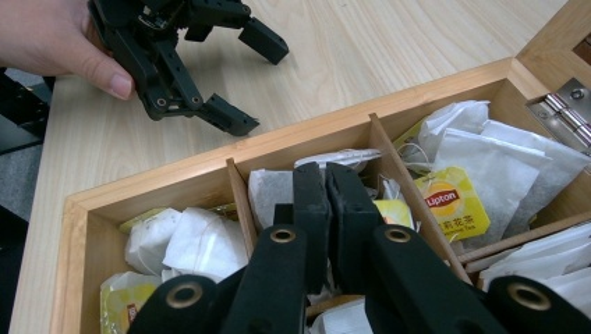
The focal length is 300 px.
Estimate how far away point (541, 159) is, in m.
0.122
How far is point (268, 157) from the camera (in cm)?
14.1
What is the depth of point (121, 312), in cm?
12.4
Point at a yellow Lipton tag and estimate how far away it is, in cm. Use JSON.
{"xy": [446, 188], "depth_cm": 13.1}
